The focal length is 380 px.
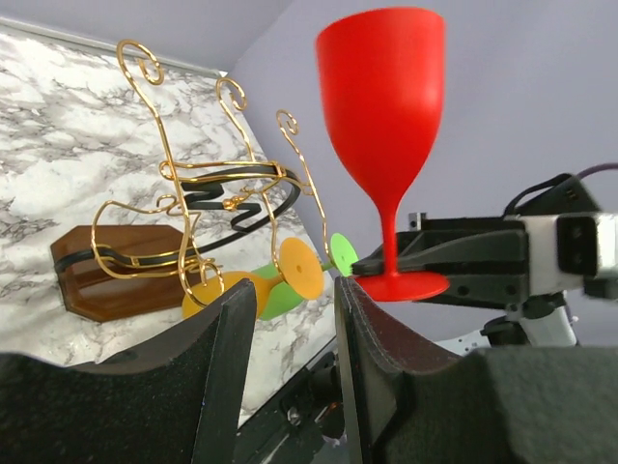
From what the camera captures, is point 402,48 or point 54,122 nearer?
point 402,48

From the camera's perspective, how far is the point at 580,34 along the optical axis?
2.153 feet

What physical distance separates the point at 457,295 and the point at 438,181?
0.599 meters

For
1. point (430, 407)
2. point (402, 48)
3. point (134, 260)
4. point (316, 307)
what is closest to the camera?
point (430, 407)

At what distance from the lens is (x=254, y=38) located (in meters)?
0.972

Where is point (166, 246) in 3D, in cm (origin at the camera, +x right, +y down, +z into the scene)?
(-23.3, 1.6, 60.4)

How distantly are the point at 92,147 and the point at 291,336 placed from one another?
484mm

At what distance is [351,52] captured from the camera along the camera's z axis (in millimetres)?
207

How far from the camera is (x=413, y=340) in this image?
0.273 feet

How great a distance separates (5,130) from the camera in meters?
0.509

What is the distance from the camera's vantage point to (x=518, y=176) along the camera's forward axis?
2.460ft

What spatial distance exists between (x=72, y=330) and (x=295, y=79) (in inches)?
29.76

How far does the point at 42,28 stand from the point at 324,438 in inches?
34.09

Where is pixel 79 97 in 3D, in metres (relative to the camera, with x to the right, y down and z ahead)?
(-0.390, -0.234, 0.627)

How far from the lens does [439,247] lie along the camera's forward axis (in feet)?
0.908

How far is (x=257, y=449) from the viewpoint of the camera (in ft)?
1.899

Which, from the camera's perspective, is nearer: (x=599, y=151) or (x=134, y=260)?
(x=134, y=260)

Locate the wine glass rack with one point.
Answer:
[106,280]
